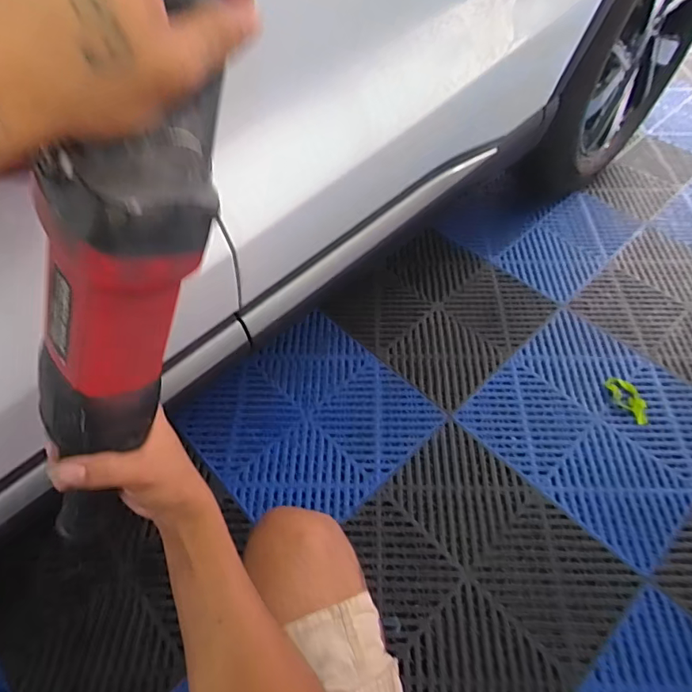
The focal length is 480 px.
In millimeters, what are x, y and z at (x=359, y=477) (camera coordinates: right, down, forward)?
(24, 237, 862)

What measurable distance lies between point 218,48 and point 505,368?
2.946 ft

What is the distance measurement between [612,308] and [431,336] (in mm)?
436

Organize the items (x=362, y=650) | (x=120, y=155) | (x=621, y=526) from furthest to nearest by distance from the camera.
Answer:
(x=621, y=526) → (x=362, y=650) → (x=120, y=155)

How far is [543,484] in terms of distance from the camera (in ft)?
2.77

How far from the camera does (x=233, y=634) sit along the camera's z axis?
356mm

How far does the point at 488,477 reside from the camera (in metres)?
0.85

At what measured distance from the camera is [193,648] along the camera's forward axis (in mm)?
363

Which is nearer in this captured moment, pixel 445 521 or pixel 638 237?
pixel 445 521

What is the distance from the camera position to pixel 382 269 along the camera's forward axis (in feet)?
3.74

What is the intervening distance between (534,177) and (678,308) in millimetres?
459

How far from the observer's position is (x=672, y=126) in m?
1.56

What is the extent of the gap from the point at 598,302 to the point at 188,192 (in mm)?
1088

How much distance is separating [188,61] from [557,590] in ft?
2.77

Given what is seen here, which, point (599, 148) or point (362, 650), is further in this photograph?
point (599, 148)

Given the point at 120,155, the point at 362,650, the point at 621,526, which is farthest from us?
the point at 621,526

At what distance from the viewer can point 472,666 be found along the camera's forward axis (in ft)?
2.30

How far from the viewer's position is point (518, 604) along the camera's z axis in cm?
74.5

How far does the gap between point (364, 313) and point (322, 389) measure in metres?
0.23

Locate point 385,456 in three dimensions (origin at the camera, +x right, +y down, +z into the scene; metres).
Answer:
(0.073, 0.205, 0.882)

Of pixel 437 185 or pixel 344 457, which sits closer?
pixel 437 185

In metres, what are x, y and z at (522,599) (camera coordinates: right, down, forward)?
(0.278, 0.399, 0.749)

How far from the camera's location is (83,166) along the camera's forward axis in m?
0.22
